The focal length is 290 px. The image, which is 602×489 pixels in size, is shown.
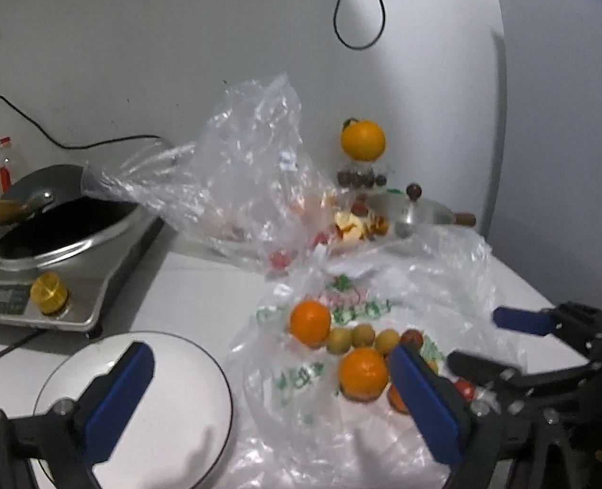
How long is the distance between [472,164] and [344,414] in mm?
871

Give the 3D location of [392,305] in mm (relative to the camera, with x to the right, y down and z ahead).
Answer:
(114, 73, 343)

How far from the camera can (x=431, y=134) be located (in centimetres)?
72.0

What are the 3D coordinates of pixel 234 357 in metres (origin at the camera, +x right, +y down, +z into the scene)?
(-0.060, 0.105, 0.251)

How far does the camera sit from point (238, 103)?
323mm

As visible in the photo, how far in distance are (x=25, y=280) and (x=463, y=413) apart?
40.4cm

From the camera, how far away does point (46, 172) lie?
35.0cm

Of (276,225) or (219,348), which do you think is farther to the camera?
(276,225)

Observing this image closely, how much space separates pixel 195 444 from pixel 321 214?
1.140ft

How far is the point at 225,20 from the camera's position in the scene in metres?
0.49

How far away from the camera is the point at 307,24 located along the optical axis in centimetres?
53.8

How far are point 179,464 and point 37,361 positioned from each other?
226 millimetres

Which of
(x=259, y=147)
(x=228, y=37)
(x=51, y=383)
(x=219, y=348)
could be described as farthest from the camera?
(x=228, y=37)

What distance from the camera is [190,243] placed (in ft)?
1.61

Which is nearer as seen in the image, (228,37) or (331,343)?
(331,343)

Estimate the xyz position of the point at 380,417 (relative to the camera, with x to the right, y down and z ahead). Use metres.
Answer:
(0.070, 0.141, 0.205)

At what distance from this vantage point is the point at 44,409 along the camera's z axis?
14.2cm

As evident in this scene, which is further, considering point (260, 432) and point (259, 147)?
point (259, 147)

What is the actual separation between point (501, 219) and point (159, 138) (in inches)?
32.74

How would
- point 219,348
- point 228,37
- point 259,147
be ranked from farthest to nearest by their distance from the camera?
point 228,37 > point 259,147 > point 219,348

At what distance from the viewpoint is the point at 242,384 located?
0.23m

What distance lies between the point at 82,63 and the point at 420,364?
801 mm

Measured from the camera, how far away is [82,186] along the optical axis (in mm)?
362
